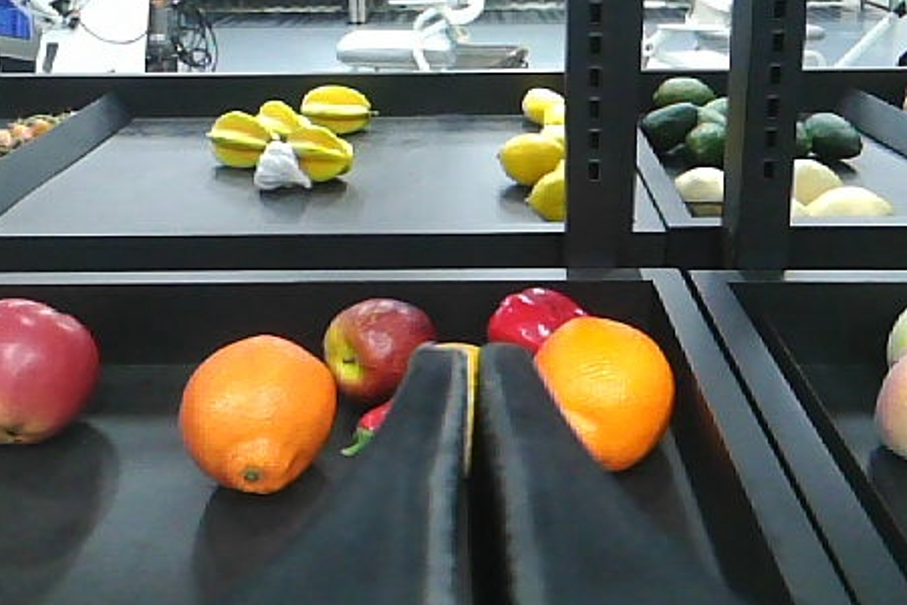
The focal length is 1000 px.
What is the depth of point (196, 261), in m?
0.870
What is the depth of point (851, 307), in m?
0.764
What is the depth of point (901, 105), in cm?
149.2
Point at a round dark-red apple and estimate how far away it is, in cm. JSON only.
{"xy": [19, 382], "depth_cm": 63.6}
